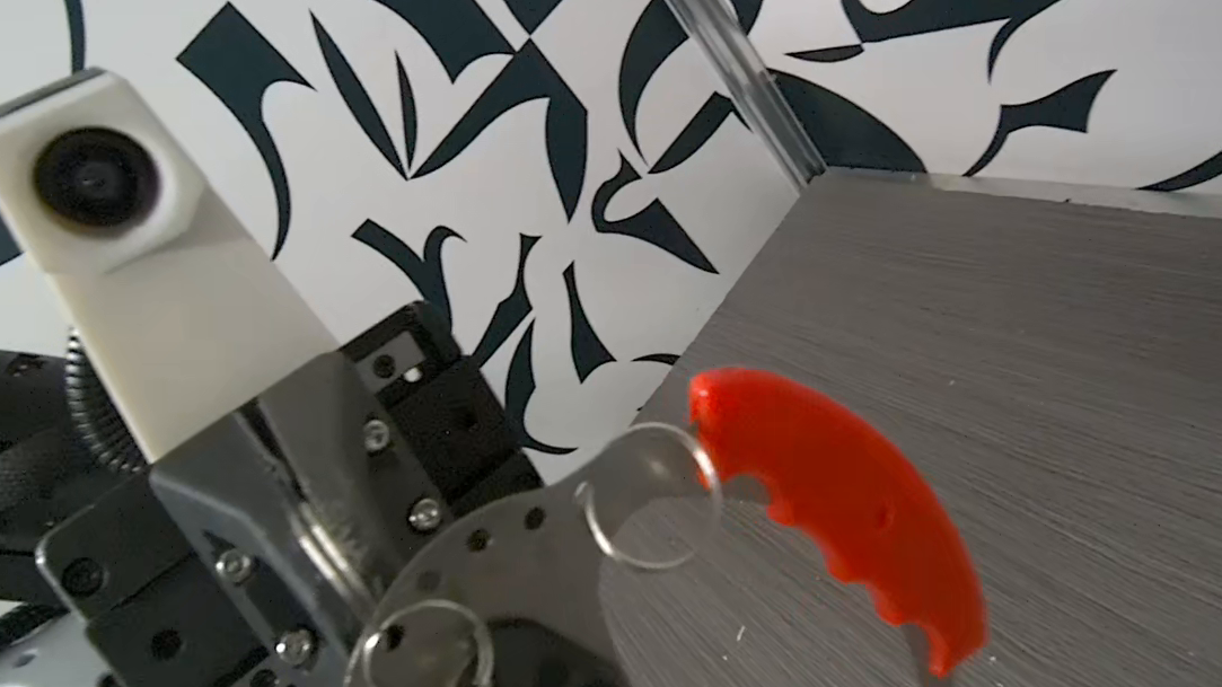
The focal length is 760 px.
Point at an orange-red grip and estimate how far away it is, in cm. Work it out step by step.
Position in the image: (899, 561)
Edge pixels: (710, 371), (985, 625)
Size in the image = √((985 − 710)² + (625 − 371)²) = 374 px
Physical size ≈ 5.9 cm
Depth = focal length × physical size / size in the image = 760 × 5.9 / 374 = 12.0 cm
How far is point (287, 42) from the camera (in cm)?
59.2
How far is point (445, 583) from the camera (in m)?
0.112
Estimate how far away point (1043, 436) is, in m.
0.456
